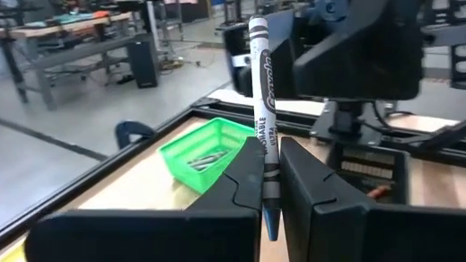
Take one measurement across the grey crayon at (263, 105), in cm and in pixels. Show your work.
True size ≈ 8.6 cm
Edges: (256, 17), (274, 240)
Size in the image = √((274 - 256)² + (240 - 17)²) = 224 px
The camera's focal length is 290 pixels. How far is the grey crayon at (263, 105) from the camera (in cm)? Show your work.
Distance from the camera = focal length · true size / size in the image = 290 · 8.6 / 224 = 11.1 cm
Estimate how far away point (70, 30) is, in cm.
315.7
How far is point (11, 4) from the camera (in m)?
3.250
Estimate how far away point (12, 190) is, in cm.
190.0
